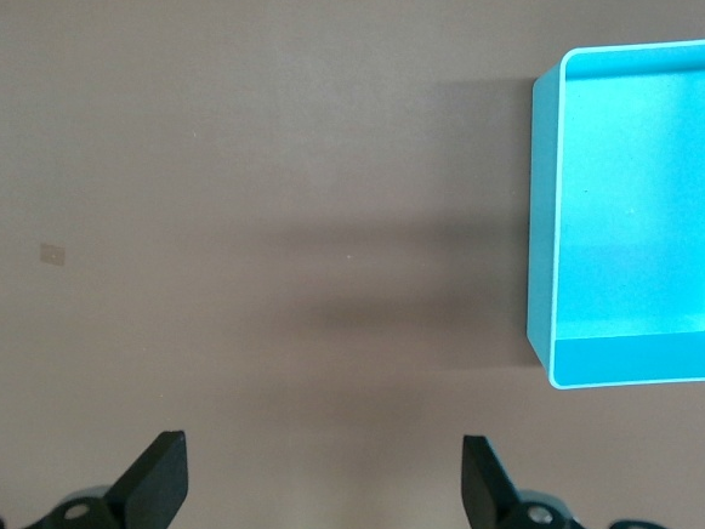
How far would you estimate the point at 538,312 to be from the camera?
1.670 ft

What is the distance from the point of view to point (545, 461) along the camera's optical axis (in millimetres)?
603

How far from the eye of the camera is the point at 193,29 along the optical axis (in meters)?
0.499

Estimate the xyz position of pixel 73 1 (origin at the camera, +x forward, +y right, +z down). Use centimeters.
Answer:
(49.7, -29.1, -27.4)

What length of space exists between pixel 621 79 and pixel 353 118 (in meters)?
0.288

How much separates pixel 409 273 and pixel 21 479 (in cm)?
59.9

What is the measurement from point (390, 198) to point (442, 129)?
3.68 inches

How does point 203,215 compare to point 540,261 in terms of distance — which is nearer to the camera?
point 540,261

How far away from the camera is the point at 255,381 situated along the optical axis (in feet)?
1.936

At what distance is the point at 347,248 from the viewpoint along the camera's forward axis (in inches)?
21.55

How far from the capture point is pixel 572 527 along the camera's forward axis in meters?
0.102

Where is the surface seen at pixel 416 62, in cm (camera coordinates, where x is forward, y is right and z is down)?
(49.9, 6.8, -21.3)

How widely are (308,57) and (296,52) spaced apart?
0.014 meters

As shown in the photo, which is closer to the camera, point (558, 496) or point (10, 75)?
point (10, 75)

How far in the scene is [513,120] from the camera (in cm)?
50.9

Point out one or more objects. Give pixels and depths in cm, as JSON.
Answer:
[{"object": "box", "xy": [545, 274], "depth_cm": 47.3}]

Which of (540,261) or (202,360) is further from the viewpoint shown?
(202,360)

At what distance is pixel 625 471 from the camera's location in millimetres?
603
